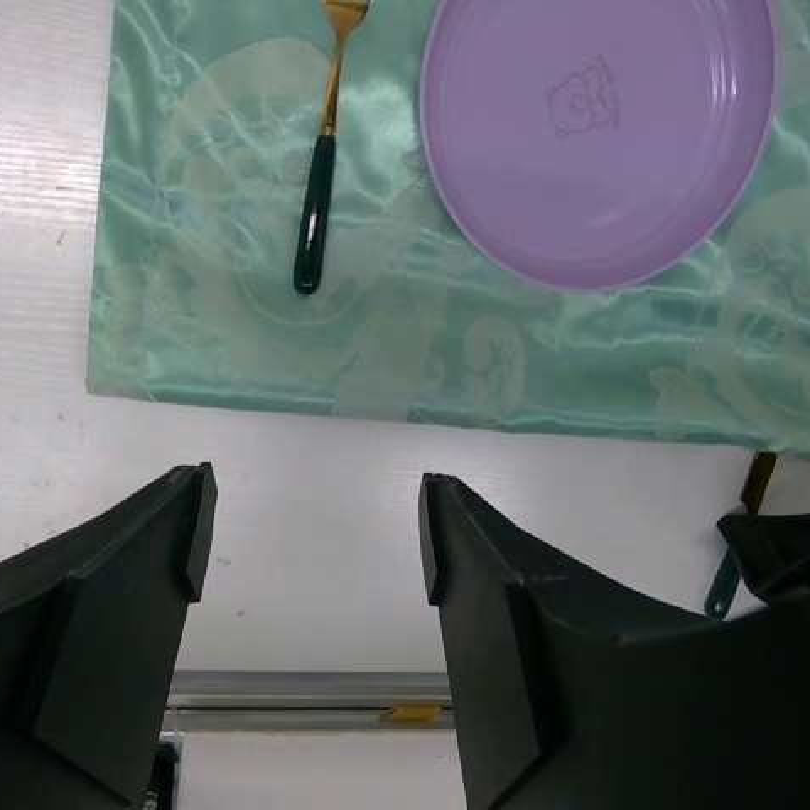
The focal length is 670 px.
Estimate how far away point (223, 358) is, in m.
0.371
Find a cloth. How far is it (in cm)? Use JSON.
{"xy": [746, 346], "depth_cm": 41.4}
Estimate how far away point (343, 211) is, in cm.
36.1
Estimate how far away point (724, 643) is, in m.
0.040
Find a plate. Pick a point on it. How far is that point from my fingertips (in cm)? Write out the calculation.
Where the fingertips would meet: at (312, 485), depth ~ 14.9 cm
Plate: at (596, 130), depth ~ 36.5 cm
Forward = object depth - fingertip depth = 36.5 - 14.9 = 21.6 cm
Right of the fingertips ~ 14.9 cm
Down from the fingertips ~ -17.2 cm
Straight-line distance = sqrt(forward**2 + right**2 + down**2) = sqrt(21.6**2 + 14.9**2 + (-17.2)**2) = 31.4 cm
